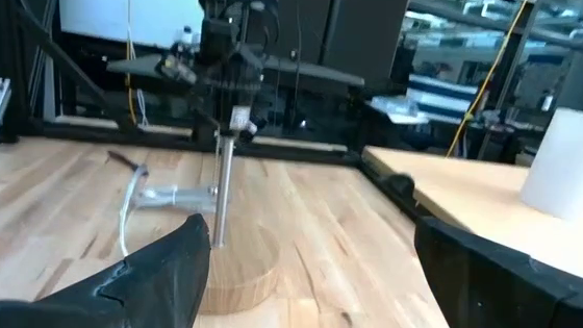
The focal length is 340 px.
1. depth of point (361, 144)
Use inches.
That's 103.1 inches.
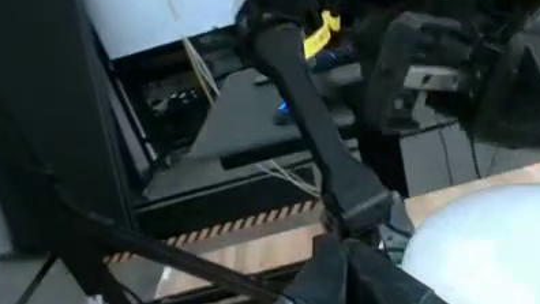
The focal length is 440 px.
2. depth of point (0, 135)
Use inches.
That's 20.3 inches.
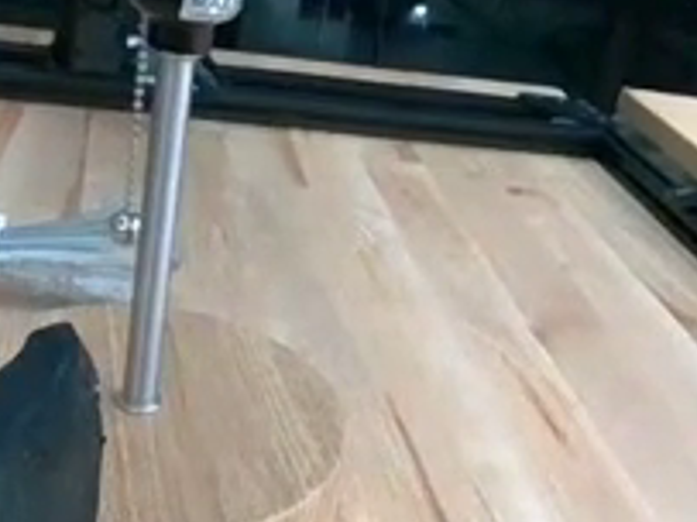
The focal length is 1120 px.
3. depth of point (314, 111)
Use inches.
That's 30.4 inches.
